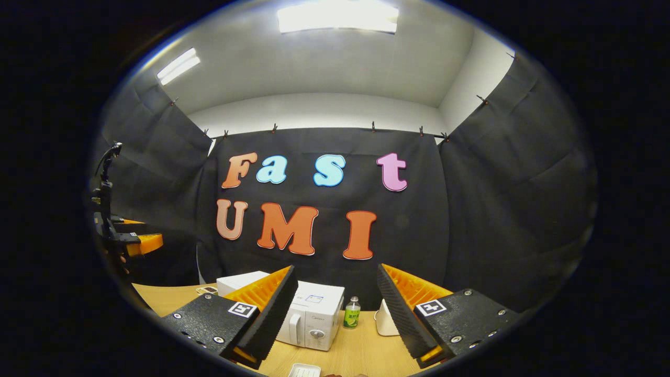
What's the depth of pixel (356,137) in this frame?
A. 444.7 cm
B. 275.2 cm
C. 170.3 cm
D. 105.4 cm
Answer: D.
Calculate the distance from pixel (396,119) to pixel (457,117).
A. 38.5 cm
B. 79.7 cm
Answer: B.
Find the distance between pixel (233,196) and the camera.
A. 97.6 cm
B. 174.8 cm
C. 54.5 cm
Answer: A.
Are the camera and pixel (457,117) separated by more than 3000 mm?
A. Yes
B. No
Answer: B.
